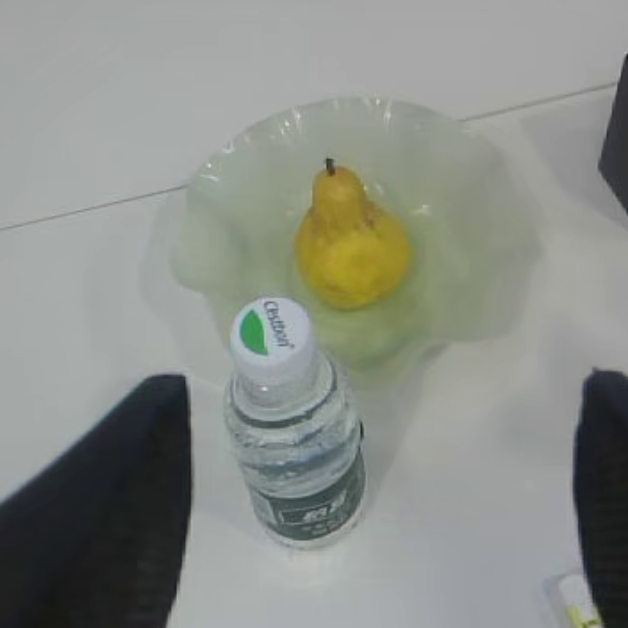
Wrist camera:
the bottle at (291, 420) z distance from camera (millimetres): 357
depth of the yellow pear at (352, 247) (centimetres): 51.0
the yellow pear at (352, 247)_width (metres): 0.068
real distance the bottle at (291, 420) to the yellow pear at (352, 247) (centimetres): 16.7
